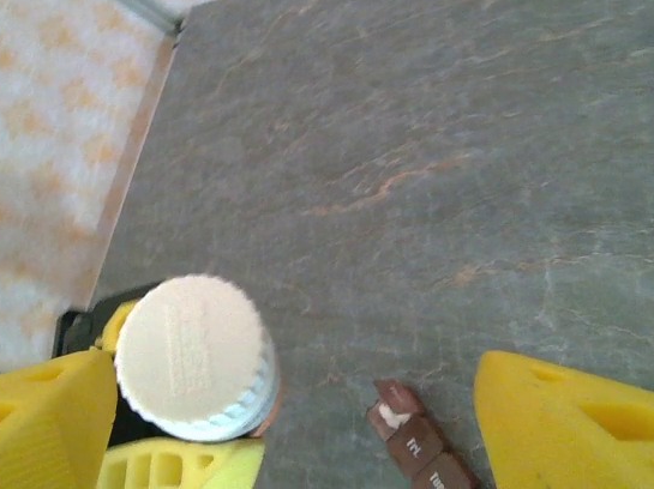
So if I just push forward from here, do I pass within 1.5 centimeters of the cap at <195, 356>? Yes or no? Answer: no
